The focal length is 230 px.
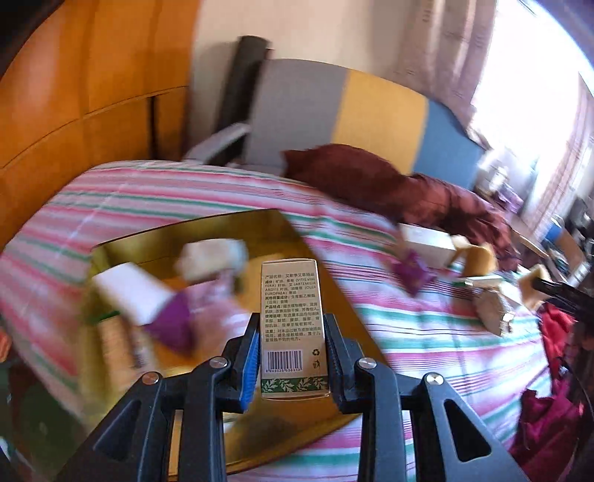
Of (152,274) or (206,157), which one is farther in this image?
(206,157)

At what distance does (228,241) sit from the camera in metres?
0.274

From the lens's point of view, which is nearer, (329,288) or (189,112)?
(329,288)

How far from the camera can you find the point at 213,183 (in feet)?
1.457

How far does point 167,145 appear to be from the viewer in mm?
991

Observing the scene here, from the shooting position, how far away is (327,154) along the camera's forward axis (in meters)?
0.496

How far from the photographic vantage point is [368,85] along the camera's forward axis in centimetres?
72.1

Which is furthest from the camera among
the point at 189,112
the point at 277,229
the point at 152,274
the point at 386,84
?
the point at 189,112

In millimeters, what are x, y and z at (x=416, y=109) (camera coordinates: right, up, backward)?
(546, 655, -728)

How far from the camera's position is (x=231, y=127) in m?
0.803

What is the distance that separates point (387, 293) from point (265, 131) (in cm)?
87.8

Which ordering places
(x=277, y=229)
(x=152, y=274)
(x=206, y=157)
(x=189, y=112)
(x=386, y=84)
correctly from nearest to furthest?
(x=152, y=274), (x=277, y=229), (x=206, y=157), (x=386, y=84), (x=189, y=112)

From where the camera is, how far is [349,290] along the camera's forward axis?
0.301 meters

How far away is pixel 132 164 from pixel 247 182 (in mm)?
364

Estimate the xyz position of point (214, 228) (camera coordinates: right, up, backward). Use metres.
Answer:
(-0.107, 0.042, -0.302)

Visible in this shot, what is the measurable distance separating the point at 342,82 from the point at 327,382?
1.044 m

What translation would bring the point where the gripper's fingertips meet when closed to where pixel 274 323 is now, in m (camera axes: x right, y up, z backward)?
(-0.008, 0.005, 0.026)

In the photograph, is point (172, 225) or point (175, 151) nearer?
point (172, 225)

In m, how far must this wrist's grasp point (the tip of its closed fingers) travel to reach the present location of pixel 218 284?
0.133

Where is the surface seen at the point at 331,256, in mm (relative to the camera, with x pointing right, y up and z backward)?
(59, 4, -340)

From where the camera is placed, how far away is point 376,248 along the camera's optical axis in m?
0.375

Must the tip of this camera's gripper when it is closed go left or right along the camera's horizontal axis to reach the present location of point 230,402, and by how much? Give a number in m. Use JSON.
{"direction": "left", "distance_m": 0.020}

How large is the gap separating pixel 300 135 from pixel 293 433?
0.990 m

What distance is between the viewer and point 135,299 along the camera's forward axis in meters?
0.201

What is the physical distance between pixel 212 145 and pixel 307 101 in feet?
1.493

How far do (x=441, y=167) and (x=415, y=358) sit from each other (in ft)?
3.198

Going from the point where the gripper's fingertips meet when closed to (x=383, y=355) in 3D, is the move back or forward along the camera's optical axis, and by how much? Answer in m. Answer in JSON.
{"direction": "forward", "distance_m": 0.054}
